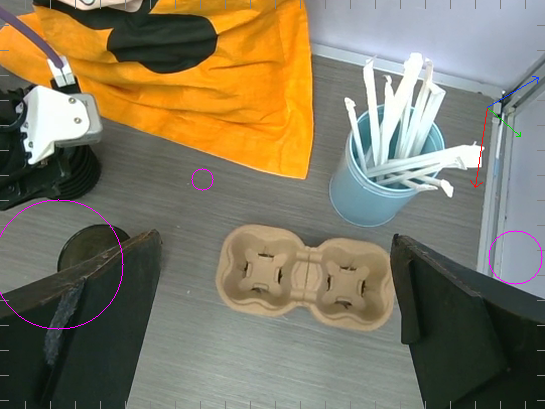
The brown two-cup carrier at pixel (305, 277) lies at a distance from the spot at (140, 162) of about thirty centimetres.
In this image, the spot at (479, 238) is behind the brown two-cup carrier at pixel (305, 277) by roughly eight centimetres.
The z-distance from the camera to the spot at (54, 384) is eight centimetres.
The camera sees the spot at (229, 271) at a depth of forty-eight centimetres.
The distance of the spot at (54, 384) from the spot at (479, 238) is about fifty-eight centimetres.
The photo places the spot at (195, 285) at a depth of fifty-three centimetres.
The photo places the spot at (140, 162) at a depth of fifty-eight centimetres.
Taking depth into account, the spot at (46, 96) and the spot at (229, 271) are twenty-six centimetres apart.
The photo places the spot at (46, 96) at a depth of thirty-four centimetres.
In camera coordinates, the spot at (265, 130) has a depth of fifty-nine centimetres.
